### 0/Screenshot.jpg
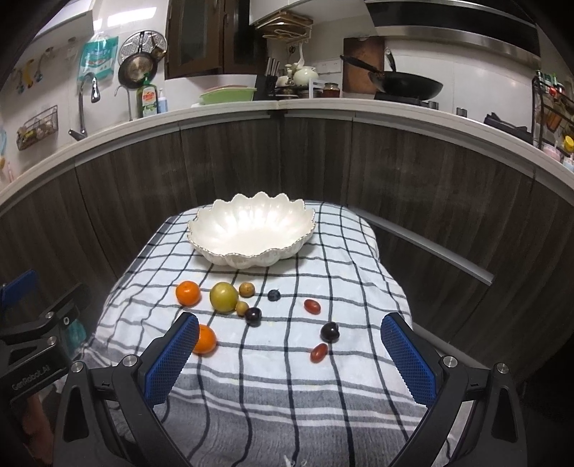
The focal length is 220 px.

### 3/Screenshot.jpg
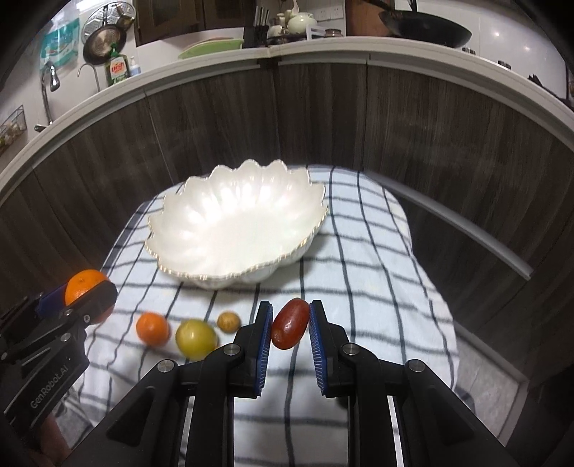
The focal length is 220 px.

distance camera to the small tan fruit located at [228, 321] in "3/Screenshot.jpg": 234 mm
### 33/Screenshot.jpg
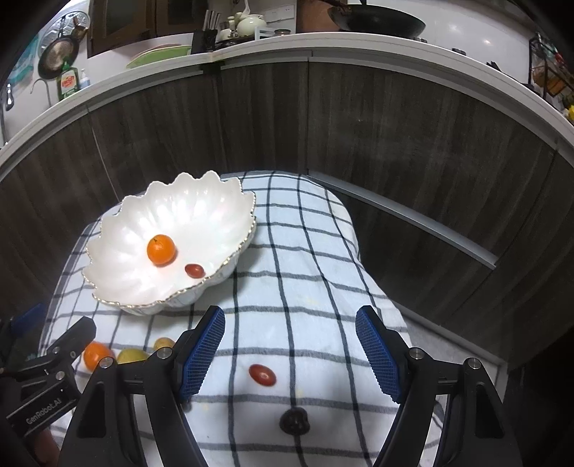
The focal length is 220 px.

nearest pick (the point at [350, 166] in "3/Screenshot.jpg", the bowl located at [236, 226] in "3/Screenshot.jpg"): The bowl located at [236, 226] in "3/Screenshot.jpg"
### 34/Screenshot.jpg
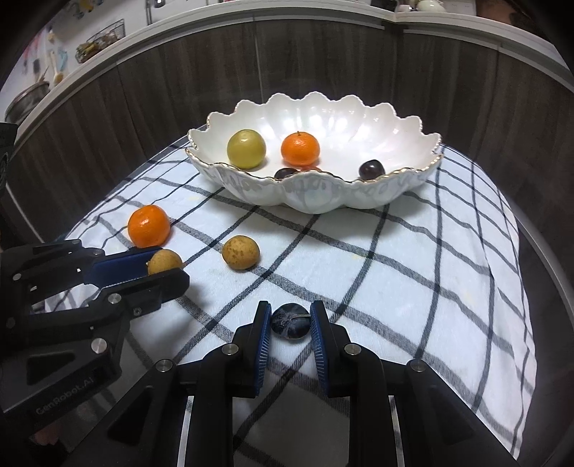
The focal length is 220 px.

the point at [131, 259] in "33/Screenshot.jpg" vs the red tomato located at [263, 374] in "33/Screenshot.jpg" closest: The red tomato located at [263, 374] in "33/Screenshot.jpg"
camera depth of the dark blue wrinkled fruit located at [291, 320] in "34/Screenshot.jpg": 114 mm
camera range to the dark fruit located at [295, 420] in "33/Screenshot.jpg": 149 mm
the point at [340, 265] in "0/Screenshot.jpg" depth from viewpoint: 432 mm
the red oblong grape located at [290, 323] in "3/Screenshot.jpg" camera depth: 108 mm
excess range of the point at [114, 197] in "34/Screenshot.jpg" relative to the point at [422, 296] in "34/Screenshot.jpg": 122 mm
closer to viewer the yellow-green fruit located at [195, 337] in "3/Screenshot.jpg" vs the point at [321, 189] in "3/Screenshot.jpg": The yellow-green fruit located at [195, 337] in "3/Screenshot.jpg"
